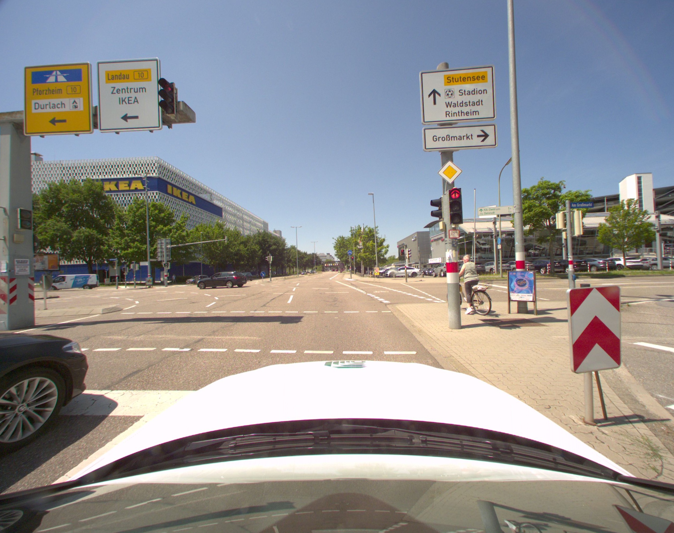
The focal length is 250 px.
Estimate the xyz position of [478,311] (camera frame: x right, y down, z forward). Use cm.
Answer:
(391, 132, 719)

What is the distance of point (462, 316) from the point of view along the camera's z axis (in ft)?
23.5

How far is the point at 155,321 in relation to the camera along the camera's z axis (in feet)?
24.5

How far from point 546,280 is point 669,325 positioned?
14.1 m

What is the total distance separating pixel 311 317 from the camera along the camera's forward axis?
746 cm

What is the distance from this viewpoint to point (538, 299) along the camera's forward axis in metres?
9.97

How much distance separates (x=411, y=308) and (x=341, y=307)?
2.49m

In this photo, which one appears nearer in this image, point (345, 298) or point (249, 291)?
point (345, 298)

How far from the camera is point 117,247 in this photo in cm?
4109

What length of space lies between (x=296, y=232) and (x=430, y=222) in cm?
3211

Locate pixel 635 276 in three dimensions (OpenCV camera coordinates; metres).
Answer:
(21.99, 0.82, 18.88)

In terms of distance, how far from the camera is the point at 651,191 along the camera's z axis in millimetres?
74006

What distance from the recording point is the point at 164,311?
9.19 meters

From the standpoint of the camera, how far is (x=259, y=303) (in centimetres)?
1096

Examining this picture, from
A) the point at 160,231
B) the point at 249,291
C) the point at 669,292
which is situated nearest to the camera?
the point at 669,292

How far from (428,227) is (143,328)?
6624 centimetres

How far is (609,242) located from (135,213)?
64112 millimetres

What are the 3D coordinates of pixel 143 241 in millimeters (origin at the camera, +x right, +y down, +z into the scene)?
(-33498, -3938, 42528)

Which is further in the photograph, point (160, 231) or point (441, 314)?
point (160, 231)

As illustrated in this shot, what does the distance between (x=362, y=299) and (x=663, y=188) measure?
120358 mm

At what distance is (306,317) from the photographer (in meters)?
7.64

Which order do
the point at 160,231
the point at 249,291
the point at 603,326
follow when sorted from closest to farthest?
the point at 603,326
the point at 249,291
the point at 160,231

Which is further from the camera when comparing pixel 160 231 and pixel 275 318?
pixel 160 231
